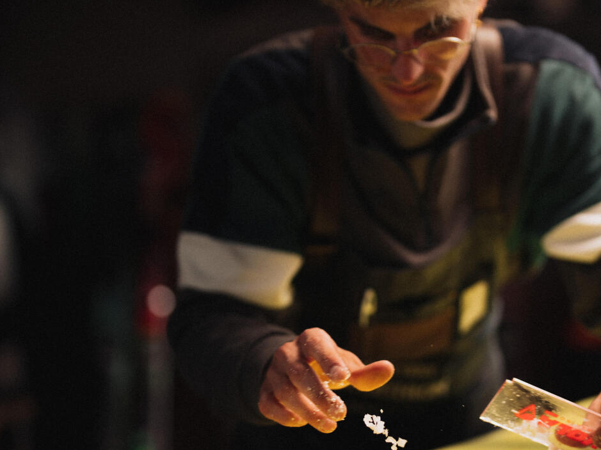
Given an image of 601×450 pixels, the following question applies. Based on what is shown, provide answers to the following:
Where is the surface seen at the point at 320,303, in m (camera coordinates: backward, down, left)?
(-1.67, 0.15, -0.04)

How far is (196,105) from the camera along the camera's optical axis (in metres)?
5.18

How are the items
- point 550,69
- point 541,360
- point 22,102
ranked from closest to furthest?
1. point 550,69
2. point 541,360
3. point 22,102

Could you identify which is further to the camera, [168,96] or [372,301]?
[168,96]

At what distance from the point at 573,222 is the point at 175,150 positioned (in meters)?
3.49

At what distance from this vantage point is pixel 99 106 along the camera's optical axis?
17.1ft

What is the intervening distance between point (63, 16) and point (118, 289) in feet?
5.37

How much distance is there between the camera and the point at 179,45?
17.1ft

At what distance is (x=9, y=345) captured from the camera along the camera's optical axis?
14.8 feet

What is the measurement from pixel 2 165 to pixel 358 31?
3.92 m

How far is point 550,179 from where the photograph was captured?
1606 mm

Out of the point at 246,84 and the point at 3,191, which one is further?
the point at 3,191

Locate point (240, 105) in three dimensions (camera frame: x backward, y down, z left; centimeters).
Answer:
(-161, -21, 10)

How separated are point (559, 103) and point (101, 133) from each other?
12.9ft

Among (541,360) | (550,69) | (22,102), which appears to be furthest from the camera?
(22,102)

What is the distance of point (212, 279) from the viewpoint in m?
1.54

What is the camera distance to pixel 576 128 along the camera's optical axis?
5.12 ft

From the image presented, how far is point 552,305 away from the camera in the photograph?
14.1ft

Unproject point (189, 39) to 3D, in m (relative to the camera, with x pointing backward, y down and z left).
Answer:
(-5.21, -1.03, 0.61)

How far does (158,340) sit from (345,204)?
302 cm

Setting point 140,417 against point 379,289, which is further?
point 140,417

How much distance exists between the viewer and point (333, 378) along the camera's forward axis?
44.4 inches

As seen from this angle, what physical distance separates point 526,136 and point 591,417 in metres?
0.60
